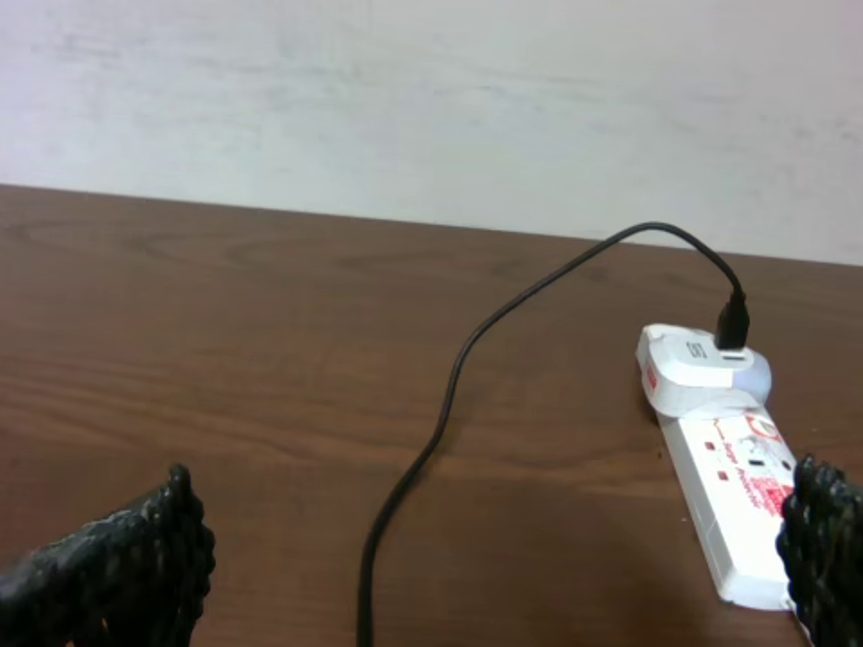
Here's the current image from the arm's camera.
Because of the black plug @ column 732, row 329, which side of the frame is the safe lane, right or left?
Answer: left
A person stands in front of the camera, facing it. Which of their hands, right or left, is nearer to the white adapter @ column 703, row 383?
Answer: left
